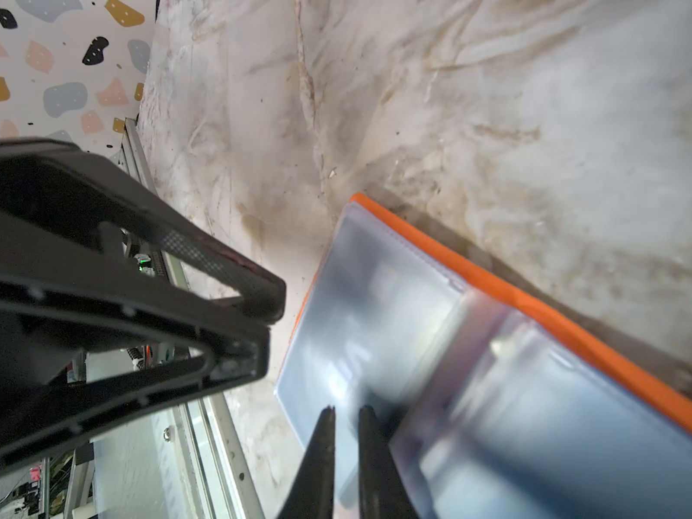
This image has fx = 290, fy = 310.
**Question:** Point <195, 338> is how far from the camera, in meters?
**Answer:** 0.071m

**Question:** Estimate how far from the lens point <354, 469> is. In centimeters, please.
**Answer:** 10.3cm

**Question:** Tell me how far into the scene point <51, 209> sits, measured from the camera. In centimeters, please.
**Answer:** 8.8cm

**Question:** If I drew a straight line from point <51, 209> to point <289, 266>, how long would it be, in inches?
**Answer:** 3.4in

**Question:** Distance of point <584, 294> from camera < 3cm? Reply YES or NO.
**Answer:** NO

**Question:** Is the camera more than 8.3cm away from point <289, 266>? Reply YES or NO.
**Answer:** YES

